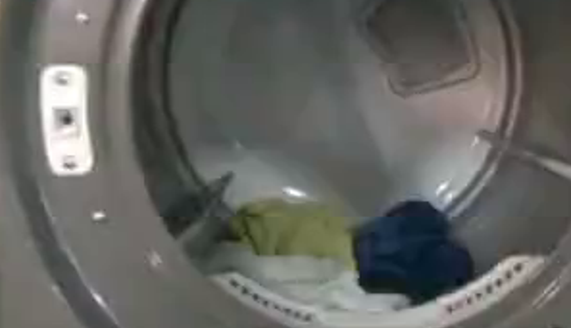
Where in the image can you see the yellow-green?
(293,229)

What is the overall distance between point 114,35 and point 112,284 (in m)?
0.018

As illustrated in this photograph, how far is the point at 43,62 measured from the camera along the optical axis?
0.045 metres

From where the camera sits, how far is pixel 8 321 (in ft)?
0.156

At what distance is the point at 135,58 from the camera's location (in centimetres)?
4.6

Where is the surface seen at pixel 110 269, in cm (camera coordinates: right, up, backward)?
(-1.2, -0.7, -4.7)

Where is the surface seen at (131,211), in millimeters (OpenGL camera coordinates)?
(-11, -3, -47)

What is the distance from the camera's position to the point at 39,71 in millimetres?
45

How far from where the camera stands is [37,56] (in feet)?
0.147

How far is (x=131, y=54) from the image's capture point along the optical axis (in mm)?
45

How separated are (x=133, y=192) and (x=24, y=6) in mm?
14

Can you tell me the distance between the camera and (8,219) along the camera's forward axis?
0.046 metres

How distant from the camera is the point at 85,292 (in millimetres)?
47
